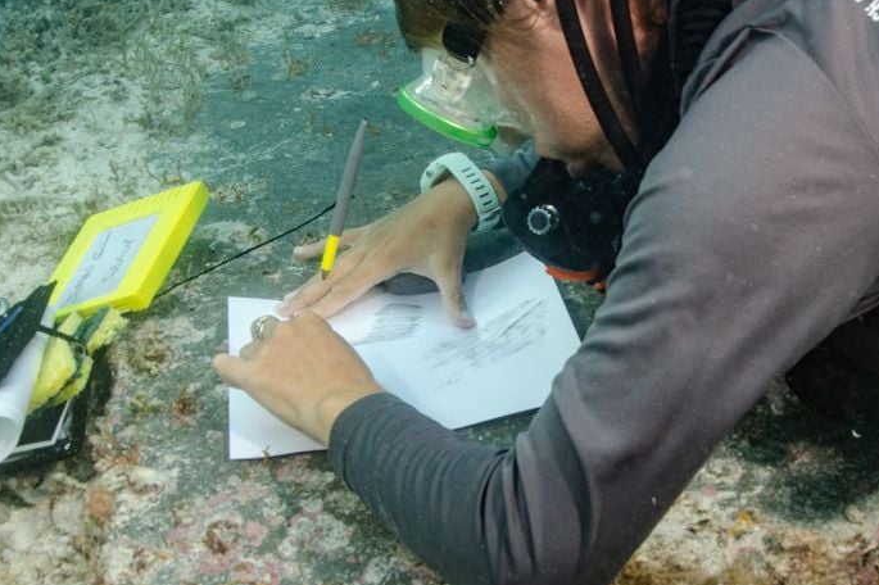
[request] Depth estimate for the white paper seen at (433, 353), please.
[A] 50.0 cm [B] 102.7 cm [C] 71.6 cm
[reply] C
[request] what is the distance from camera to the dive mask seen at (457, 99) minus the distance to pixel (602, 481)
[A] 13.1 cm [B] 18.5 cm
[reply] B
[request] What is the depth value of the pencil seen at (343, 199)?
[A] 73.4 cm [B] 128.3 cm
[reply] A
